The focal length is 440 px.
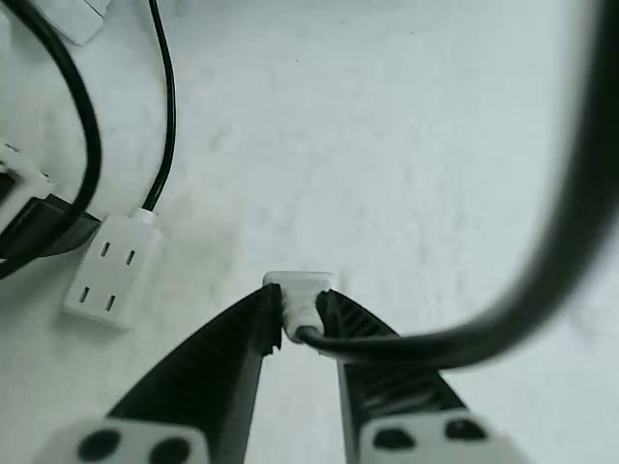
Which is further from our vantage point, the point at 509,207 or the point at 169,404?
the point at 509,207

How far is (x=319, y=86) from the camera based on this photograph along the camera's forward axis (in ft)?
0.81

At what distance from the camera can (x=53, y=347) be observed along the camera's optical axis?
0.682 feet

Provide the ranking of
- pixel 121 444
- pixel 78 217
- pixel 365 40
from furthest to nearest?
pixel 365 40 > pixel 78 217 > pixel 121 444

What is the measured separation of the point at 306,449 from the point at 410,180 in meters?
0.15

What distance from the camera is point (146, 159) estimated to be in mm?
229

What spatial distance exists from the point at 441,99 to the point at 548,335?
0.14 metres

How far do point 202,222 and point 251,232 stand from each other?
2.6cm

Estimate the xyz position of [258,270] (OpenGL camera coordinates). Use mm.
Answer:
(-23, -22, -223)

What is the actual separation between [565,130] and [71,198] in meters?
0.27

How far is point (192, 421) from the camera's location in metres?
0.08

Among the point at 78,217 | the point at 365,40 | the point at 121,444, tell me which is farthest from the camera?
the point at 365,40

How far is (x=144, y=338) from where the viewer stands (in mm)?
212

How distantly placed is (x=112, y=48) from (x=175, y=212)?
10.0cm

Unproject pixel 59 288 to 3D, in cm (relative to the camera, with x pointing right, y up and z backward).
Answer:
(-11.9, -3.0, -21.4)

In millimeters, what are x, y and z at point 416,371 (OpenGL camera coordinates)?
(24, -31, -95)

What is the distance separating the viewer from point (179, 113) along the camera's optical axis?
23.6 centimetres

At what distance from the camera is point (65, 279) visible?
8.46 inches

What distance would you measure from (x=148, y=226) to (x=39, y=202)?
63 mm

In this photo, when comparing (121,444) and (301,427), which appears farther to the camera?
(301,427)

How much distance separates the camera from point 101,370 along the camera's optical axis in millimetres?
207

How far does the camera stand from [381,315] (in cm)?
22.5
